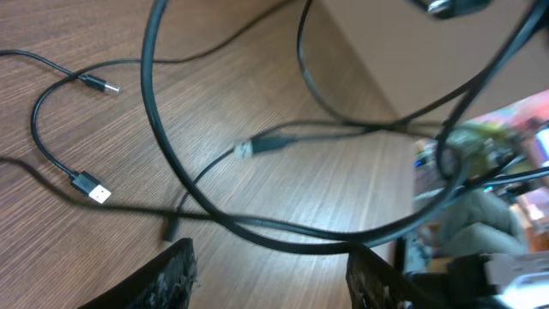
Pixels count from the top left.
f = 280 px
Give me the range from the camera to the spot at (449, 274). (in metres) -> 0.459 metres
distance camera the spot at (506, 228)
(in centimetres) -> 159.0 centimetres
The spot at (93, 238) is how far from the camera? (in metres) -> 0.230 metres
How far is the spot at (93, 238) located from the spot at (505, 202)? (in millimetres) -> 2161 millimetres
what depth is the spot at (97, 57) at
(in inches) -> 11.2 inches
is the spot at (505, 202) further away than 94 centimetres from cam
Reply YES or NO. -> YES
